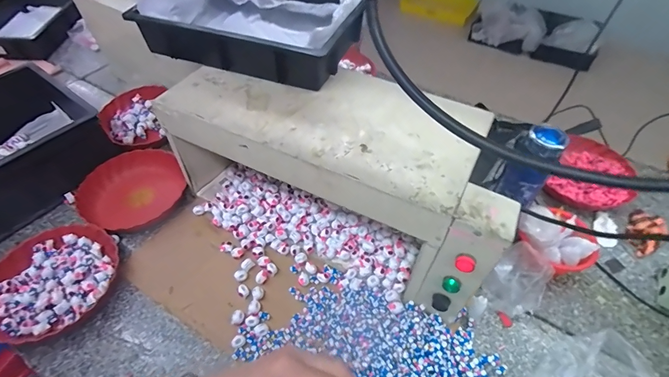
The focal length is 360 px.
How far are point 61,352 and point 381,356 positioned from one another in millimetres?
599

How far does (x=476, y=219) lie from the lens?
507 mm

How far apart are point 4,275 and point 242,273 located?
0.486 m

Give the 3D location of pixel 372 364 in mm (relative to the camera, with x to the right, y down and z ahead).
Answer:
(65, 305, 623)

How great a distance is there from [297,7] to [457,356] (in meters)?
0.831

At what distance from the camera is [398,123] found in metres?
0.649

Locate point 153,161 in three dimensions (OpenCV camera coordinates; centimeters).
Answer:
(-47.9, -7.0, 95.4)

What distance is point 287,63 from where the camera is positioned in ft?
2.280

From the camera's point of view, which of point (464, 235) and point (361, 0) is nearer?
point (464, 235)

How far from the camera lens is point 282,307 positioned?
0.723 m

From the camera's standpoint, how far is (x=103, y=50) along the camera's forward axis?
57.28 inches

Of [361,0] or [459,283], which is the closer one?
[459,283]

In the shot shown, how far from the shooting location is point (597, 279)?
0.781 meters

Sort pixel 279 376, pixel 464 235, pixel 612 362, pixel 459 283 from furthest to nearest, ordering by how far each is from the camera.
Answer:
pixel 612 362 > pixel 459 283 > pixel 464 235 > pixel 279 376

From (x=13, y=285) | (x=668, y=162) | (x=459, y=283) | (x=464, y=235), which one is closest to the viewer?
(x=464, y=235)

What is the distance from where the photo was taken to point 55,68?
1356 mm

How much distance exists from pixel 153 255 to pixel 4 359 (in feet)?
1.658

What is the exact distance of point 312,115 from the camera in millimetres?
667

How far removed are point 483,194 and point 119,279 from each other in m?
0.727

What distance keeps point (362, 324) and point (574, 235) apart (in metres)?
0.506

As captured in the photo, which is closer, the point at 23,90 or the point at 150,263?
the point at 150,263

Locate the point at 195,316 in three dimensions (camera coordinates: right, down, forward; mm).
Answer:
(-276, 254, 716)

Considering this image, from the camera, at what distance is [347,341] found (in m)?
0.660
